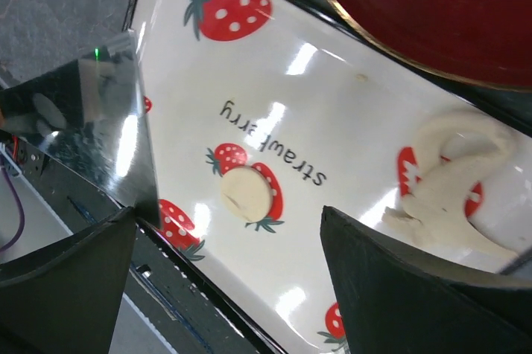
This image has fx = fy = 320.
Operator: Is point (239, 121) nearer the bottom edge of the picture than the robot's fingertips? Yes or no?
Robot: No.
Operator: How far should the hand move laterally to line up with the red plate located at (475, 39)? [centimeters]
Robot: It's 14.0 centimeters to the right.
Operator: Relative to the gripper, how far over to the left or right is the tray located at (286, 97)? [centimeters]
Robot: 4.5 centimeters to the right or so.
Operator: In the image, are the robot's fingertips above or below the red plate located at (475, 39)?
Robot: The robot's fingertips appear below the red plate located at (475, 39) in the image.
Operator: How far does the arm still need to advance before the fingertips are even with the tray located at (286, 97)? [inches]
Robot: Looks like 5.0 inches.
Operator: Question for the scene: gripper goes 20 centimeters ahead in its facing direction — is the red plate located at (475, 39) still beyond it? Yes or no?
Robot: no
